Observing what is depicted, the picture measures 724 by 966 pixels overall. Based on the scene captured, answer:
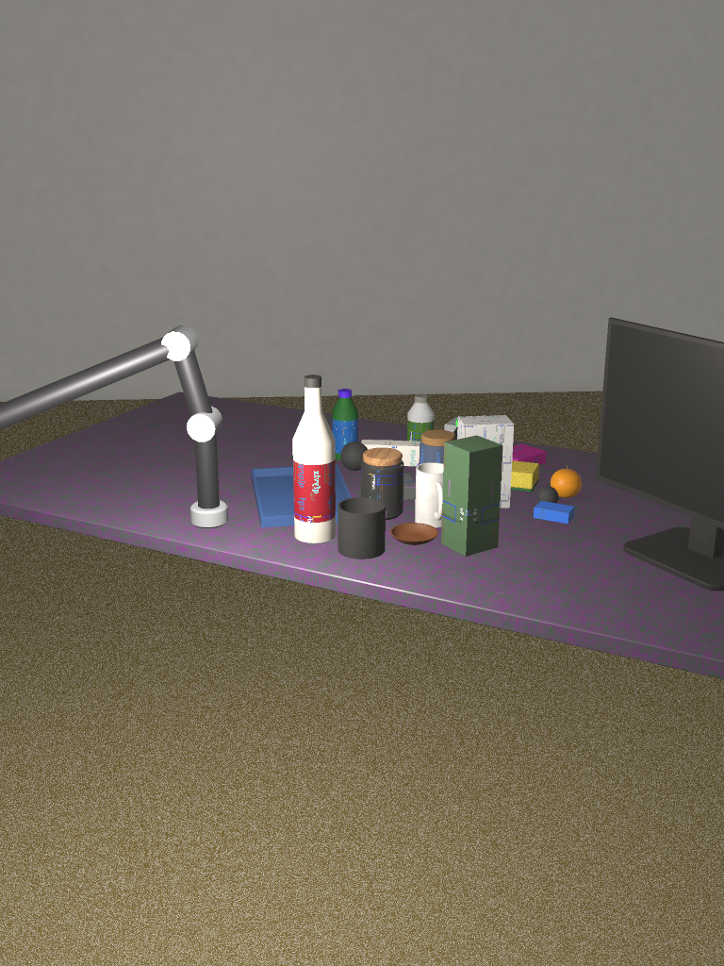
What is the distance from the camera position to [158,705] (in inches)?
108.45

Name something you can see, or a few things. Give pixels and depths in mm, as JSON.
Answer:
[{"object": "ball", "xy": [353, 455], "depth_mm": 2283}, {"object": "bottle", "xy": [314, 470], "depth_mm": 1896}]

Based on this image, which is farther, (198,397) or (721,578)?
(198,397)

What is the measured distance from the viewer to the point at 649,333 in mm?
1866

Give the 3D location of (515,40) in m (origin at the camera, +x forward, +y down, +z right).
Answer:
(5.073, -2.102, 0.728)

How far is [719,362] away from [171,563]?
88.86 inches

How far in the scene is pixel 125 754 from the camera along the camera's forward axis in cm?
254.9

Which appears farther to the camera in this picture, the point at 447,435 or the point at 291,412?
the point at 291,412

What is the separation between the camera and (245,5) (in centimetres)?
493.5

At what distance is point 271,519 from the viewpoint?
2010 mm

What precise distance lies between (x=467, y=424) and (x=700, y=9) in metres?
3.976

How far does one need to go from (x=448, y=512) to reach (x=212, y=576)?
1.729 metres

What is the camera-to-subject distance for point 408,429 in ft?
7.896

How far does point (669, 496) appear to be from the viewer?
189.8cm

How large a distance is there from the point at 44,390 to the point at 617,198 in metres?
4.152

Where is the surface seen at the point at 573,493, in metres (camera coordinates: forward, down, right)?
(2.143, 0.022, 0.425)

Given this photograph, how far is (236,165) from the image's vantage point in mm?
5172

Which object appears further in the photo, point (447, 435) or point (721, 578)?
point (447, 435)
